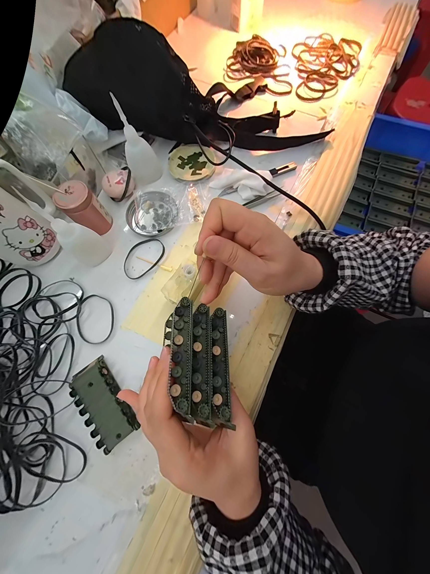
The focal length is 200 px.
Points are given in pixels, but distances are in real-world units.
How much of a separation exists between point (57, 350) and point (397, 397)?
541 mm

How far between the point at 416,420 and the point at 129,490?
0.435 m

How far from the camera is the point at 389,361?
35.9cm

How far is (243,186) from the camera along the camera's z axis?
307mm

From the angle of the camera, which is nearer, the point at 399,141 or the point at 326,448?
the point at 326,448

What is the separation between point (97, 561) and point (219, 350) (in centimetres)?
25.3

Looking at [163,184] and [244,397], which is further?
[163,184]

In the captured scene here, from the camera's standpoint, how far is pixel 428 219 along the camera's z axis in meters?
0.481

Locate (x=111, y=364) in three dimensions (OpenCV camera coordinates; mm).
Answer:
(-132, 99, 250)

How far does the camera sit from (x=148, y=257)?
0.957 feet

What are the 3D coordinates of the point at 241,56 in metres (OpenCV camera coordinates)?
(0.053, -0.464, 0.397)

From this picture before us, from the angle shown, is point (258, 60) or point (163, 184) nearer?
point (163, 184)

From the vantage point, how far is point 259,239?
162 millimetres

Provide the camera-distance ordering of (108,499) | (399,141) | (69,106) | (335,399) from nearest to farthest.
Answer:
(108,499), (69,106), (335,399), (399,141)

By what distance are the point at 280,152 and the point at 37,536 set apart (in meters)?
0.590

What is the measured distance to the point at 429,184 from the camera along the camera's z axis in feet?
1.661

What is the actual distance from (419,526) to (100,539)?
1.301ft

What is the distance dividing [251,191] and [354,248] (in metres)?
0.167

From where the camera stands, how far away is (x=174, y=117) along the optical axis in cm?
30.2

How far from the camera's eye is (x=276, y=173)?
325mm

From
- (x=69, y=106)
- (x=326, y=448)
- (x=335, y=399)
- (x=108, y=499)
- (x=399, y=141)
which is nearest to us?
(x=108, y=499)

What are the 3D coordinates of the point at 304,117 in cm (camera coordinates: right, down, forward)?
(16.8, -31.6, 36.8)

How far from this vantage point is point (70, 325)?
0.855 feet
